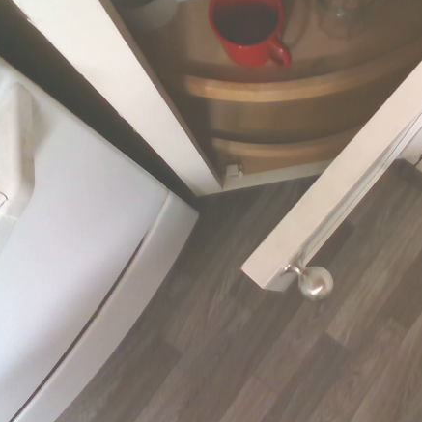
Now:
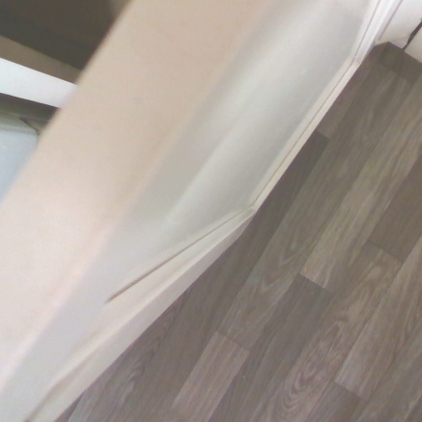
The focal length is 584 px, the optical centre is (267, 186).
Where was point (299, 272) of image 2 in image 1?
[324, 331]
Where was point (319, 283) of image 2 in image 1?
[340, 341]
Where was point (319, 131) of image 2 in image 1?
[348, 220]
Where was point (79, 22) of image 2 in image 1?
[188, 122]
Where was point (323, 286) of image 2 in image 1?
[343, 344]
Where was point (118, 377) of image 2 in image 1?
[166, 409]
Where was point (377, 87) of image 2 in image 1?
[394, 190]
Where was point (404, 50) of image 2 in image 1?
[415, 166]
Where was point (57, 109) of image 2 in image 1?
[169, 179]
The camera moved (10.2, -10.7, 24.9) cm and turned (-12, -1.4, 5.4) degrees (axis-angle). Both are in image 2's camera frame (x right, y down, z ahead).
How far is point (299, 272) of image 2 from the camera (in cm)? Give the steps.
In image 1: (324, 331)
Lens distortion: small
With the camera's turn undone = (324, 331) rotated by (12, 1.4, -5.4) degrees = (344, 200)
Parallax in y = 200 - 272 = -72 px
Pixels from centre = 200 - 186 = 14 px
Depth = (focal length * move down - pixels from centre * move ahead) / parallax = (584 * (-10.7) - 14 * 24.9) / (-72) = (-6248.8 - 348.6) / (-72) = -6597.4 / (-72) = 91.6 cm
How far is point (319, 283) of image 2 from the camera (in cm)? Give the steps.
In image 1: (340, 341)
Lens distortion: small
With the camera's turn undone = (340, 341) rotated by (12, 1.4, -5.4) degrees = (360, 208)
Parallax in y = 208 - 283 = -75 px
Pixels from centre = 208 - 186 = 22 px
Depth = (focal length * move down - pixels from centre * move ahead) / parallax = (584 * (-10.7) - 22 * 24.9) / (-75) = (-6248.8 - 547.8) / (-75) = -6796.6 / (-75) = 90.6 cm
